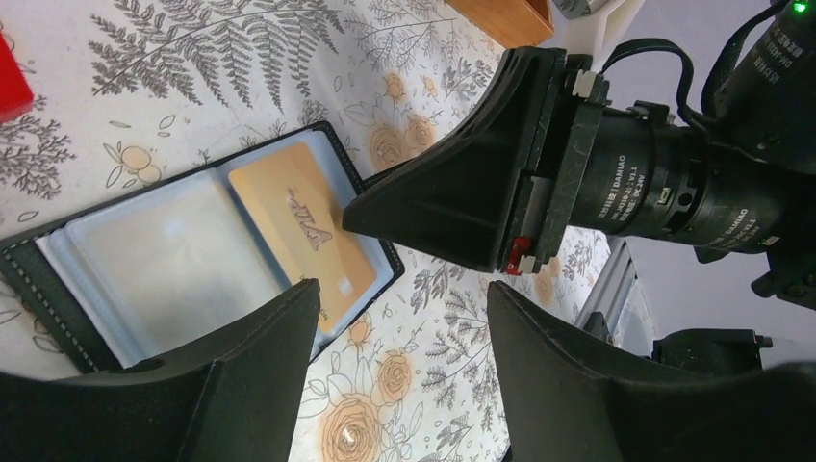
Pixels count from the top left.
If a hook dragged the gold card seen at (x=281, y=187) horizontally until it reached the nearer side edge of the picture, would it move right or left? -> left
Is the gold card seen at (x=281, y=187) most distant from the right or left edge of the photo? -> right
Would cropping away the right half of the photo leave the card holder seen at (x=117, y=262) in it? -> yes
